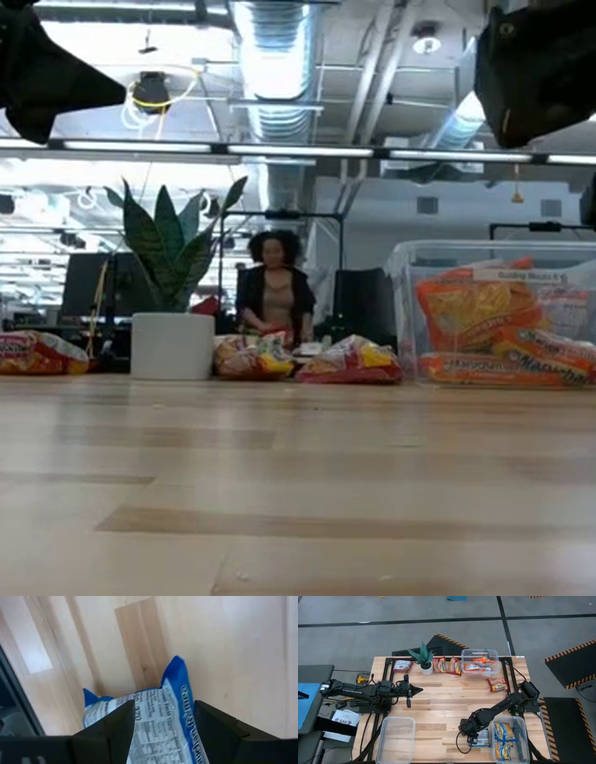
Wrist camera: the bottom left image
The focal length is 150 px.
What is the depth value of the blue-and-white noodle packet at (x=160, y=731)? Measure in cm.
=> 11.9 centimeters
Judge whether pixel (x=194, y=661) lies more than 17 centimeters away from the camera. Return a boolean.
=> false
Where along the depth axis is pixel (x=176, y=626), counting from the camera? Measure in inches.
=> 4.8 inches
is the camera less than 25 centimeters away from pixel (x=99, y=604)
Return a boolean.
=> true
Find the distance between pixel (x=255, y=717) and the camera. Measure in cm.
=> 13.2 centimeters
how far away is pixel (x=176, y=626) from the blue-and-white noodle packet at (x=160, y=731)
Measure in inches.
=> 3.4 inches
